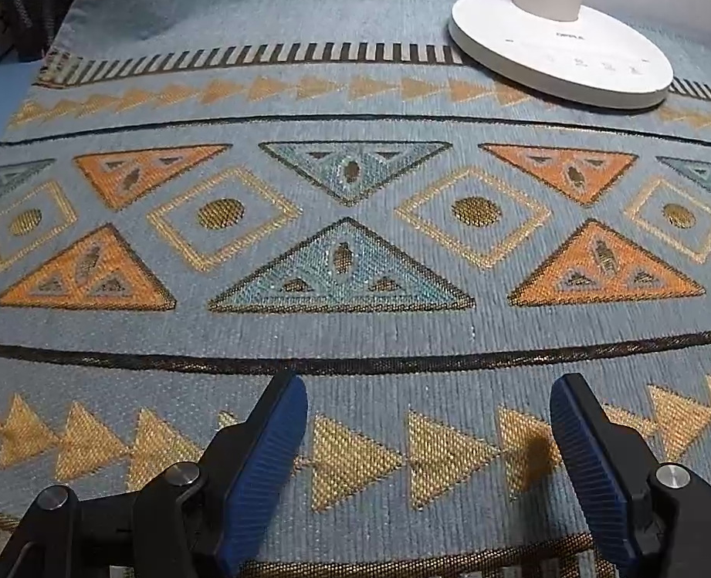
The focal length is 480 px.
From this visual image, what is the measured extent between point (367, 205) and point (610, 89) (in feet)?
0.508

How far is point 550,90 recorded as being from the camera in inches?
8.79

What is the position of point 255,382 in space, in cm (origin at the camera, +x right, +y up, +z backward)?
(-3.0, -2.7, -13.6)

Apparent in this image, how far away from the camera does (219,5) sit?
29.9cm

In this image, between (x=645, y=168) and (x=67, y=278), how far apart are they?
10.33 inches

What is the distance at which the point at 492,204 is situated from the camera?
0.180 m

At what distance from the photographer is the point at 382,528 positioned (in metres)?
0.111

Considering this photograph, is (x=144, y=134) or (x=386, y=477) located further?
(x=144, y=134)

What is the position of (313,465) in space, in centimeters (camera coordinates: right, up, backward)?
(-1.2, -4.7, -12.1)

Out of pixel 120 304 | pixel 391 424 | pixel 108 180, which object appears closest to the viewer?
pixel 391 424

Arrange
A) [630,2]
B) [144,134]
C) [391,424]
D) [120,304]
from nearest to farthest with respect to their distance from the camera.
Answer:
[391,424] < [120,304] < [144,134] < [630,2]

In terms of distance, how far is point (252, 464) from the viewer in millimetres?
87

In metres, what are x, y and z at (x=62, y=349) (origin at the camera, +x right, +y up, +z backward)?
(-0.102, -0.022, -0.141)

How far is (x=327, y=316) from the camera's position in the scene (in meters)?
0.150

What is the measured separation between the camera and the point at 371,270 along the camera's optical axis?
0.160 meters

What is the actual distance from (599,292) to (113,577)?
18.0 centimetres

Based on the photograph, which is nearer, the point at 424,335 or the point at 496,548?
the point at 496,548

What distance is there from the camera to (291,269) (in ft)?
0.528

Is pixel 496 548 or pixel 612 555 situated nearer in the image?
pixel 612 555

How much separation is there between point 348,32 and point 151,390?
9.72 inches

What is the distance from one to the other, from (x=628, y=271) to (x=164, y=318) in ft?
0.551

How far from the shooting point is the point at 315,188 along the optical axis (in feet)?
0.607

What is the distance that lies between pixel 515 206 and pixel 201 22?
0.261 meters
